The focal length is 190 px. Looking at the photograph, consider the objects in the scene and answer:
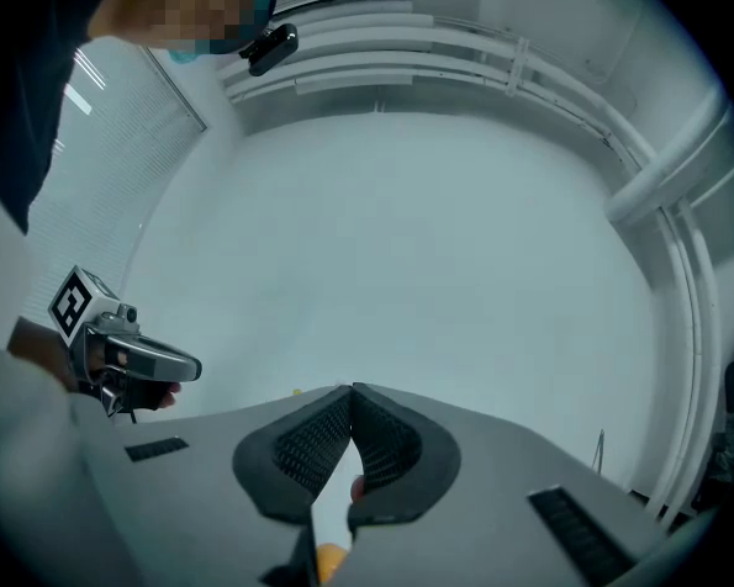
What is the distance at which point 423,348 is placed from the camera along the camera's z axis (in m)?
0.634

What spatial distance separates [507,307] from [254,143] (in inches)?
76.50

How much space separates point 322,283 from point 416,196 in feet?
1.907

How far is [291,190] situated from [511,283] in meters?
1.134

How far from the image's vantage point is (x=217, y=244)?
2.711ft

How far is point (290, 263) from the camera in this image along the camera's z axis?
0.756 m

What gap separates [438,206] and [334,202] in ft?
1.575

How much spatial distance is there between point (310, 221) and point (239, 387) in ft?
2.590

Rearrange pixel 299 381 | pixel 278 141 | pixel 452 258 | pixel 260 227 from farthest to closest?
pixel 278 141 → pixel 260 227 → pixel 452 258 → pixel 299 381

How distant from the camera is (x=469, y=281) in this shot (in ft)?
2.237

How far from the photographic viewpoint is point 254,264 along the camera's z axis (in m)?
0.770

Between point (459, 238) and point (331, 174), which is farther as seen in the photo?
point (331, 174)

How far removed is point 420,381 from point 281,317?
571mm

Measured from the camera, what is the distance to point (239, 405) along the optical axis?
0.597m

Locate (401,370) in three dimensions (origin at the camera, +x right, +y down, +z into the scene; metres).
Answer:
(0.122, 0.268, 0.620)

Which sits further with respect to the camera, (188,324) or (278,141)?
(278,141)

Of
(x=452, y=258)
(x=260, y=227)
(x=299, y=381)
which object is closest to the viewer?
(x=299, y=381)

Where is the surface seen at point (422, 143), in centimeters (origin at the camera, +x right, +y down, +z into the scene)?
(33.7, -87.7, 90.2)

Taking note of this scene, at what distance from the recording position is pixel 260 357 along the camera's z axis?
0.656 m

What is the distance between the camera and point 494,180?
801 mm

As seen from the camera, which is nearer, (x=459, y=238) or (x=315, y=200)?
(x=459, y=238)

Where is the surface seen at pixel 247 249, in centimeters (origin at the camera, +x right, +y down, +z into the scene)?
(-58.2, -21.5, 79.6)

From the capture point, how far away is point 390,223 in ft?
2.524
